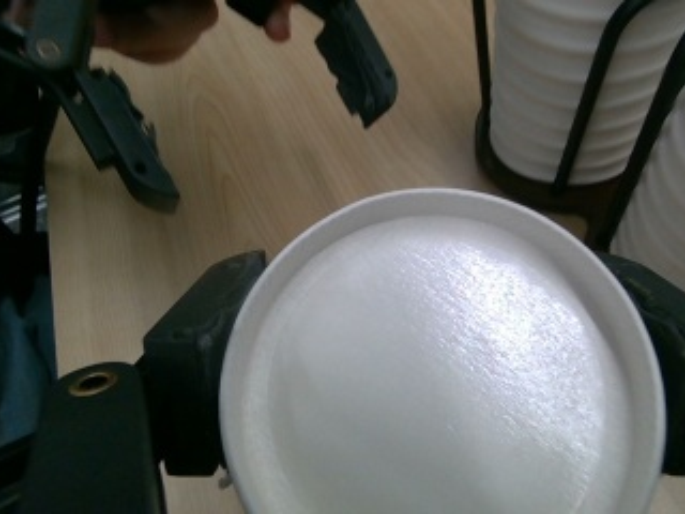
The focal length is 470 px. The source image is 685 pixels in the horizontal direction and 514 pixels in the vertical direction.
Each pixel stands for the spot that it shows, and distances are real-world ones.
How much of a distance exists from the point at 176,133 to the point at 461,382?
1.083ft

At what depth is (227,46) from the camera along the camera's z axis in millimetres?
387

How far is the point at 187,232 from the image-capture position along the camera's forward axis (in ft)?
0.997

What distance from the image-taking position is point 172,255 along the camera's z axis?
0.978ft

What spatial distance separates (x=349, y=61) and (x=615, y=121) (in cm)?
12.2

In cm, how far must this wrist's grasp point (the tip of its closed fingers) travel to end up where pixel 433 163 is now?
19.1

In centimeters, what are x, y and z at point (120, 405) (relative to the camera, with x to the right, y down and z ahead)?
(-2.9, 1.9, 6.3)

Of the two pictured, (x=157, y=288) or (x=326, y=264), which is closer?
(x=326, y=264)

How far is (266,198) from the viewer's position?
11.91 inches

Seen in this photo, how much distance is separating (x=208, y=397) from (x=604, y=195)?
0.235m

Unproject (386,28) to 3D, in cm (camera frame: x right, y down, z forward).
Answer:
(3.4, -17.6, 35.6)

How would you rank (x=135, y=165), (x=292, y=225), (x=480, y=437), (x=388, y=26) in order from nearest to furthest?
1. (x=480, y=437)
2. (x=135, y=165)
3. (x=292, y=225)
4. (x=388, y=26)

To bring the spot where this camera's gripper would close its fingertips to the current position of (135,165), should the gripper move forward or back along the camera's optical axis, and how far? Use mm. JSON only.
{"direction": "forward", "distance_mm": 31}

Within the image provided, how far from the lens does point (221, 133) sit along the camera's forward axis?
340 millimetres

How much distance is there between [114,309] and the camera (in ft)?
0.948

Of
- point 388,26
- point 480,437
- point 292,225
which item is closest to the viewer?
point 480,437

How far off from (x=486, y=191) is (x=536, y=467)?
0.220 m

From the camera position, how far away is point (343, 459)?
0.070 metres

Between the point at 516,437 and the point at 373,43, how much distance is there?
0.155m

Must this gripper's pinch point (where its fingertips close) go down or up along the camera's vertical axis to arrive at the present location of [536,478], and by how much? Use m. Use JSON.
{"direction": "down", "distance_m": 0.024}

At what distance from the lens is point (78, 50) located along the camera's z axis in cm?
14.1

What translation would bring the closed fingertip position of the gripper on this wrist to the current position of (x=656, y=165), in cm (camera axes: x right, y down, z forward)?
(10.0, -4.3, 5.5)

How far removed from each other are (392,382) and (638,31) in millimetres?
168

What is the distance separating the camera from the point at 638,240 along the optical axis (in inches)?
7.37

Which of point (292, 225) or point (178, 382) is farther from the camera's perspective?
point (292, 225)

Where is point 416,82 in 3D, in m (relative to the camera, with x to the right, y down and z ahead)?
(0.052, -0.122, 0.322)

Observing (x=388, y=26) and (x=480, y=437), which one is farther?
(x=388, y=26)
